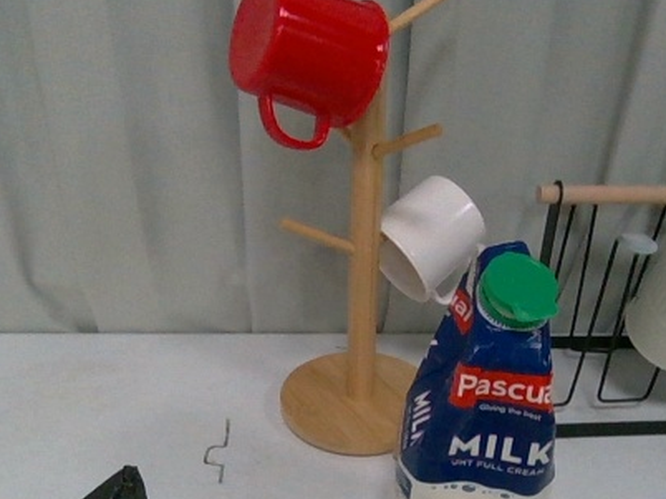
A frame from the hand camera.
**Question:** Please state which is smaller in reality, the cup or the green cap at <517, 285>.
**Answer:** the green cap

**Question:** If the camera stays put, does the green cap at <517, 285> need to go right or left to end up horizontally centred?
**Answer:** left

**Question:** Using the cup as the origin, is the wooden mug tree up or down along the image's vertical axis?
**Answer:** down

